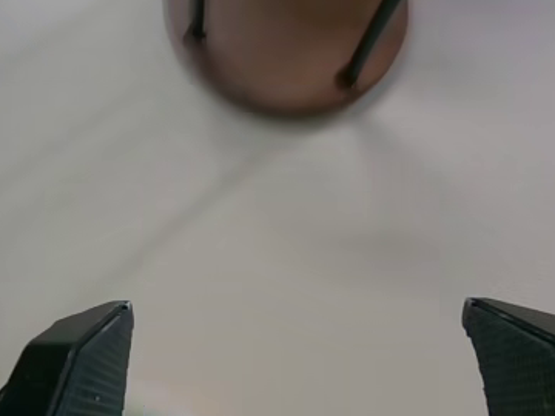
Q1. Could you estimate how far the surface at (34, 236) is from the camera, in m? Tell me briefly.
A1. 0.226 m or so.

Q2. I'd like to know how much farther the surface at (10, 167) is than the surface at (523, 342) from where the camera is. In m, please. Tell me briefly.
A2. 0.147 m more distance.

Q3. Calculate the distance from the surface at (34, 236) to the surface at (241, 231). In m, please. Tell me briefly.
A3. 0.079 m or so.

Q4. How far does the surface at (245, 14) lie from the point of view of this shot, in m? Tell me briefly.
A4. 0.255 m or so.

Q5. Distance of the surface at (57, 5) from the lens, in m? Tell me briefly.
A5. Approximately 0.253 m.

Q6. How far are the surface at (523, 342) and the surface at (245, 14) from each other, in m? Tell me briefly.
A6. 0.201 m or so.

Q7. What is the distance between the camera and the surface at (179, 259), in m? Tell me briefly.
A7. About 0.233 m from the camera.

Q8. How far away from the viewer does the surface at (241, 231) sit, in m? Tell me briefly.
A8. 0.241 m or so.

